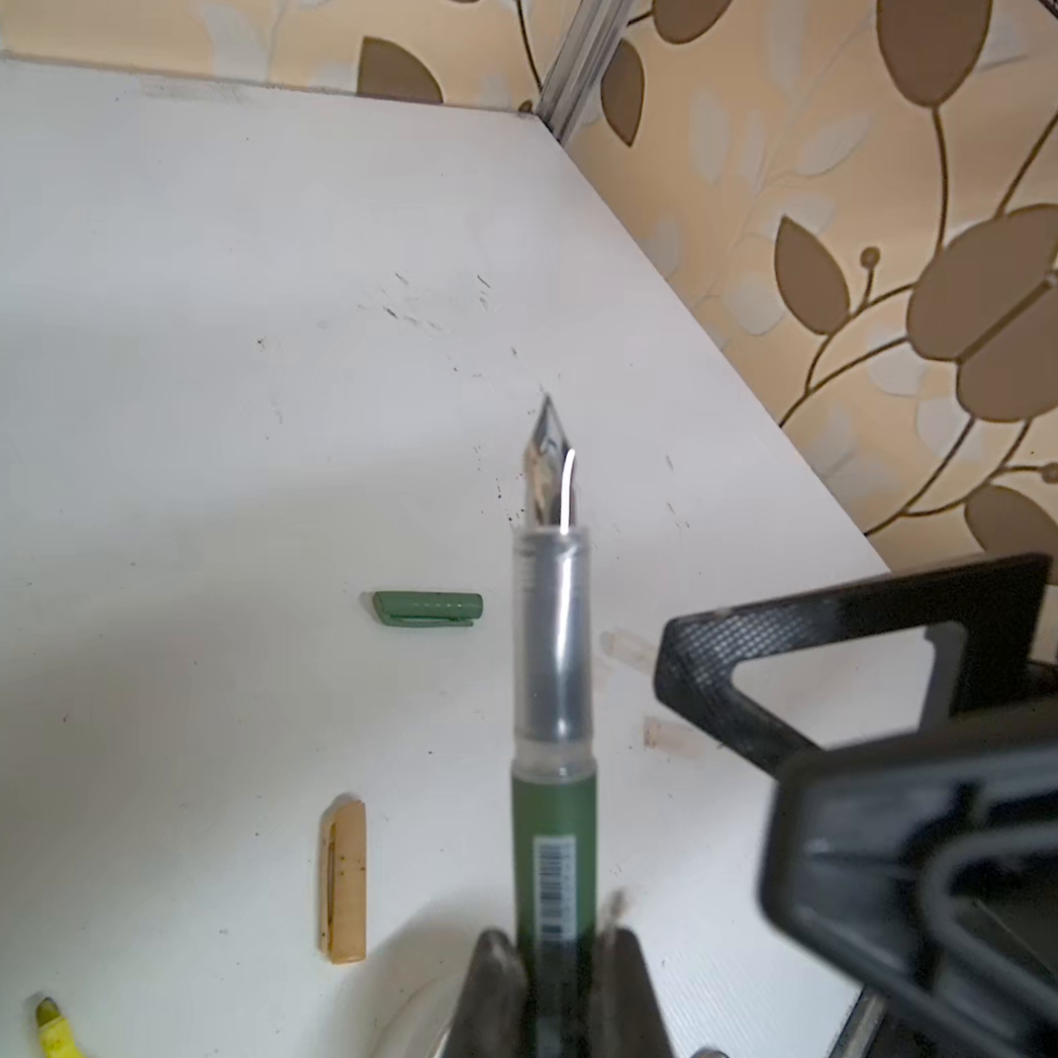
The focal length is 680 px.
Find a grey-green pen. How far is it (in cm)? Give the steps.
Pixel: (556, 828)
Edge pixels: (513, 796), (595, 795)
Apparent span = √((595 − 513)² + (796 − 795)²) = 82 px
Physical span ≈ 1.1 cm
Distance = focal length × physical span ÷ apparent span = 680 × 1.1 ÷ 82 = 9.1 cm
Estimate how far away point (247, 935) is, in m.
0.256
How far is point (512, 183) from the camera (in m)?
0.616
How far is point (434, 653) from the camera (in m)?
0.350
